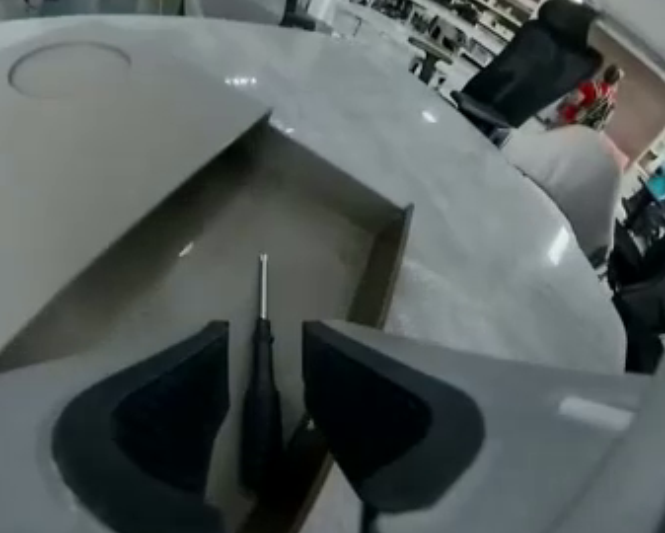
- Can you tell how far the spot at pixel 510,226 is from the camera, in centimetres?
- 31.5 centimeters
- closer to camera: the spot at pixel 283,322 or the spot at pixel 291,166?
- the spot at pixel 283,322
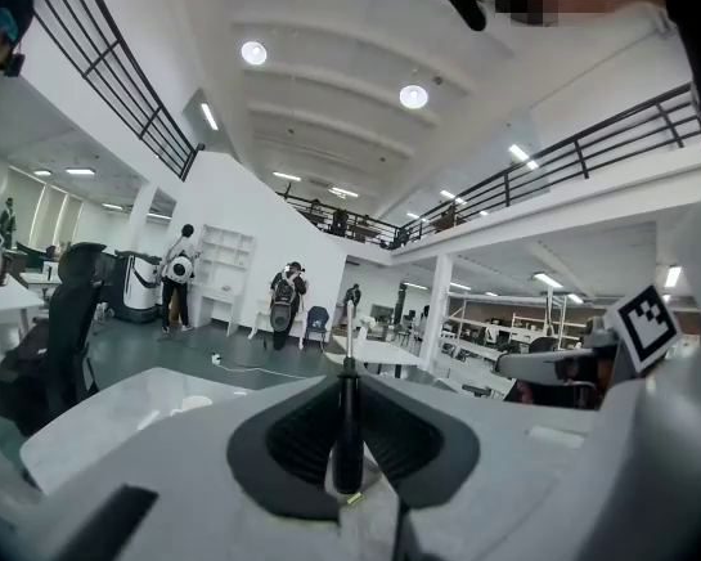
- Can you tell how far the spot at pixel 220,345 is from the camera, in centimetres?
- 256.4 centimeters
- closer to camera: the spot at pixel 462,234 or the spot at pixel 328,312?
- the spot at pixel 462,234
